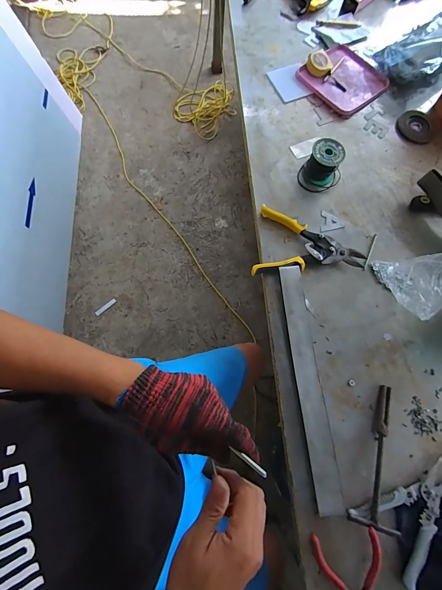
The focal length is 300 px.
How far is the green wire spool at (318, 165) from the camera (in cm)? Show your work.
Edge pixels: (337, 140), (309, 192)
Actual size across the view ~ 12.8 cm
Size in the image = sqrt((337 - 309)**2 + (192 - 140)**2) = 59 px
Depth = focal length * actual size / size in the image = 300 * 12.8 / 59 = 65.1 cm
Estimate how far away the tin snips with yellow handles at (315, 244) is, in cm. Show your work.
Edge pixels: (261, 205), (364, 267)
Actual size across the view ~ 24.9 cm
Size in the image = sqrt((364 - 261)**2 + (267 - 205)**2) = 120 px
Depth = focal length * actual size / size in the image = 300 * 24.9 / 120 = 62.2 cm
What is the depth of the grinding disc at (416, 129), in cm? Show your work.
Edge pixels: (395, 128), (432, 128)
Actual size across the view ~ 9.1 cm
Size in the image = 432 - 395 = 37 px
Depth = focal length * actual size / size in the image = 300 * 9.1 / 37 = 73.8 cm
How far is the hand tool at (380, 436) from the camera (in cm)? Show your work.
Edge pixels: (380, 385), (390, 536)
Actual size across the view ~ 25.4 cm
Size in the image = sqrt((390 - 380)**2 + (536 - 385)**2) = 151 px
Depth = focal length * actual size / size in the image = 300 * 25.4 / 151 = 50.5 cm
